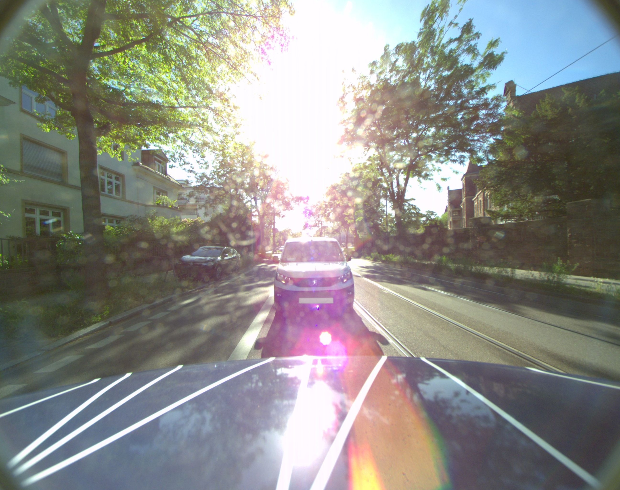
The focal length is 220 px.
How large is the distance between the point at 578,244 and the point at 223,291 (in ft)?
44.2

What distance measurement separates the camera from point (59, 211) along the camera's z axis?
39.6ft

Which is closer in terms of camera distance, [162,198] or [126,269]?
[126,269]

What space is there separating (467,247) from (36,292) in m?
19.5

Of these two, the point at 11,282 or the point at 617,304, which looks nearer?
the point at 617,304

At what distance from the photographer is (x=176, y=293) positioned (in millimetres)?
7516

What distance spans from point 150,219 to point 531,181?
2682 cm

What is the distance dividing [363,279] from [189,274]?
7872 millimetres

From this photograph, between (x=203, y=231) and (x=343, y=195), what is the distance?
1577 cm

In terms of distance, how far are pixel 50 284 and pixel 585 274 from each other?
18503 millimetres

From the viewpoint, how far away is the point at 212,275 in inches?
389

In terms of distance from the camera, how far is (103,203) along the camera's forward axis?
14.7 m

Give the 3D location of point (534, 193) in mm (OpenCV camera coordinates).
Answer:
(14121, -3377, 13751)

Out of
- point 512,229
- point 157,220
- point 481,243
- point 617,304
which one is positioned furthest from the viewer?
point 157,220

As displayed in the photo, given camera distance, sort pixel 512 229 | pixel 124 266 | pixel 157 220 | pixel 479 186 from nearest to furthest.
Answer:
1. pixel 124 266
2. pixel 512 229
3. pixel 479 186
4. pixel 157 220

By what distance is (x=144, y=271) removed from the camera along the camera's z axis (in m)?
11.4

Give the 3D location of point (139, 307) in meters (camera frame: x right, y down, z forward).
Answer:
(-4.56, 1.60, 5.78)

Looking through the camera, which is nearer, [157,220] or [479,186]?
[479,186]

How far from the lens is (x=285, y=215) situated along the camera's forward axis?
137 ft

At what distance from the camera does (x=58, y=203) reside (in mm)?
11951

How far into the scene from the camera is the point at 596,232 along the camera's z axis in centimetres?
763

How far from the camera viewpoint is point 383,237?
2745 centimetres

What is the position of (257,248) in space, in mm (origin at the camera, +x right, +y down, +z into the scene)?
(-9943, 229, 40138)
